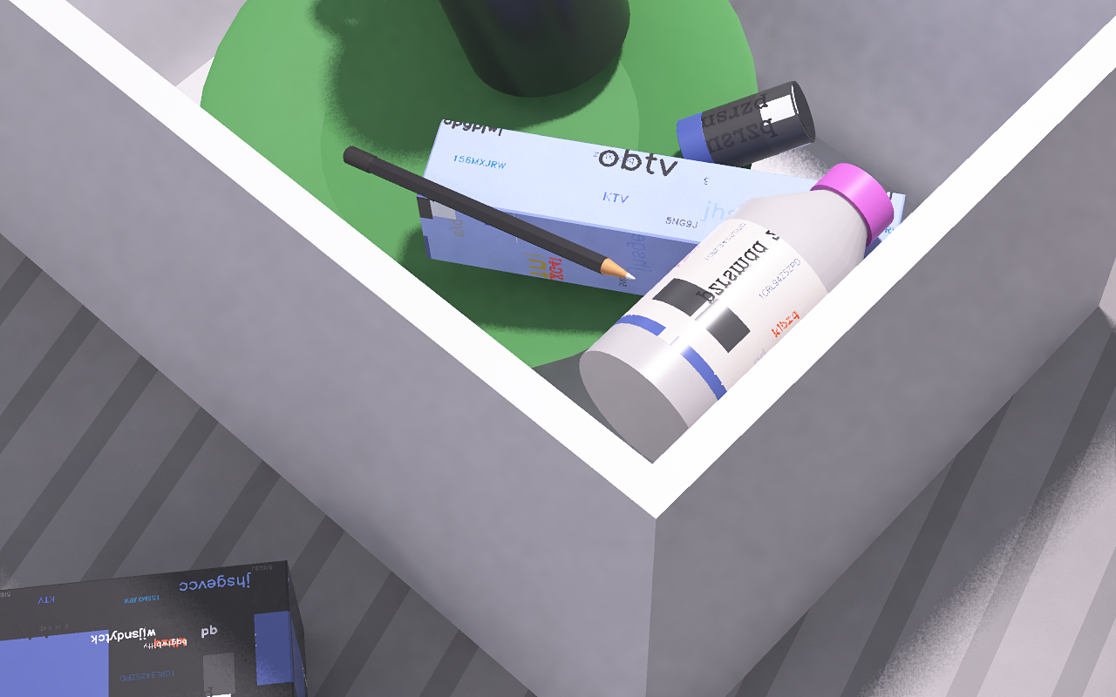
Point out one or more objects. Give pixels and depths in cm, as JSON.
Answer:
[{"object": "pencil", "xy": [483, 213], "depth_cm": 85.0}]

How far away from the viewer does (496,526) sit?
0.793 m

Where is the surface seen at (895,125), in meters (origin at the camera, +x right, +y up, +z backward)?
(0.147, 0.097, -0.982)

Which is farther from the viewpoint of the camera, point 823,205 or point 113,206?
point 113,206

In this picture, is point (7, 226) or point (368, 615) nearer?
point (368, 615)

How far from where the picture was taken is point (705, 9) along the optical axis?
37.38 inches

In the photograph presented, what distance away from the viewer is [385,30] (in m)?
0.976

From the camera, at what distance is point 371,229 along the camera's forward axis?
3.076 feet

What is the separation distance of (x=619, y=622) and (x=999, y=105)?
11.51 inches

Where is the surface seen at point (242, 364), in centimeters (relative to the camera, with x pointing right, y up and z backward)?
(-12.3, -0.6, -88.1)

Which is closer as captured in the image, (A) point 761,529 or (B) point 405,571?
(A) point 761,529

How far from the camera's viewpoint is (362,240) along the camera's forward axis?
2.426ft

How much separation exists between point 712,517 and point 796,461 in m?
0.050

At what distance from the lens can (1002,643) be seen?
90.1 centimetres

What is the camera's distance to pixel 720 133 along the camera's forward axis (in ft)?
2.937

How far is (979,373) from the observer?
2.923 feet

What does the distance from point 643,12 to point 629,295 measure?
13.5 centimetres

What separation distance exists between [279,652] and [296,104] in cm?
25.1
